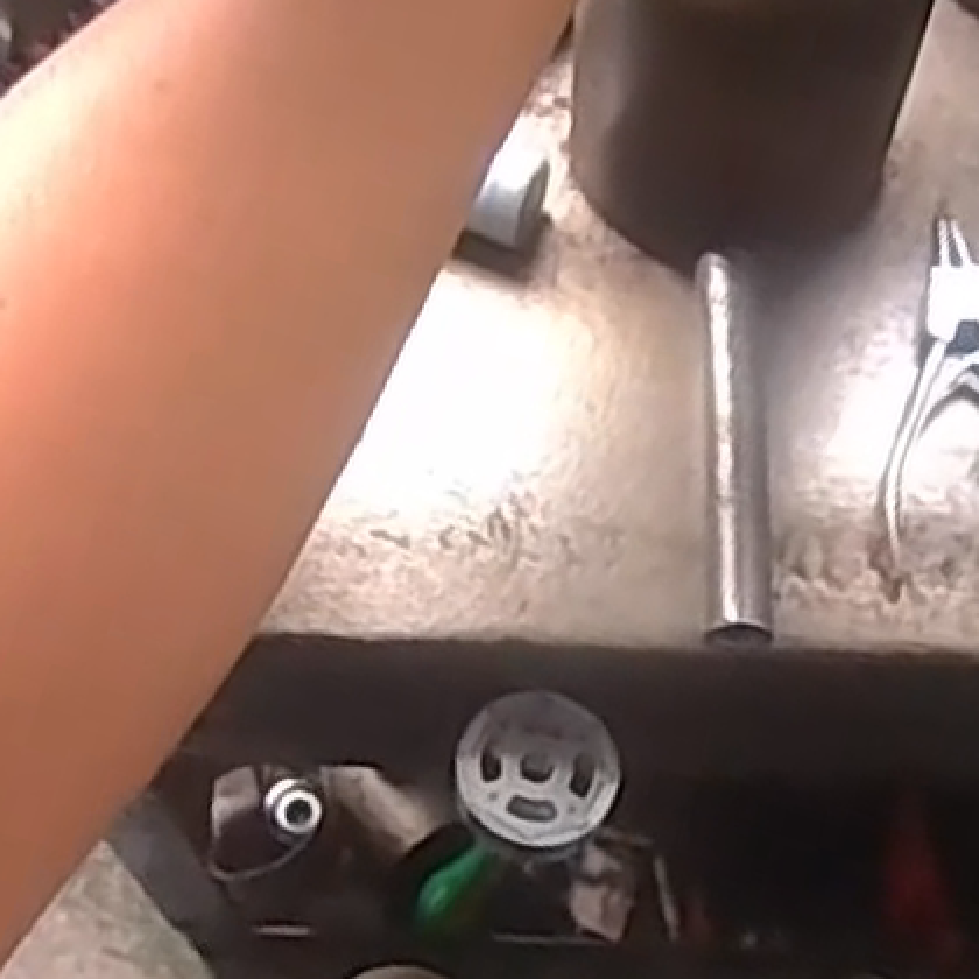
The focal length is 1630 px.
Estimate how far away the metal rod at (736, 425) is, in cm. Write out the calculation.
Endpoints: (727, 254), (741, 644)
True span ≈ 12.7 cm
Span in the image = √((741 − 727)² + (644 − 254)²) = 390 px
Distance from the camera = focal length × true span / span in the image = 1630 × 12.7 / 390 = 53.1 cm
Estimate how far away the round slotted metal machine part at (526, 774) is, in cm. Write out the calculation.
Endpoints: (453, 774), (622, 774)
True span ≈ 5.6 cm
Span in the image = 622 − 453 = 169 px
Distance from the camera = focal length × true span / span in the image = 1630 × 5.6 / 169 = 54.0 cm
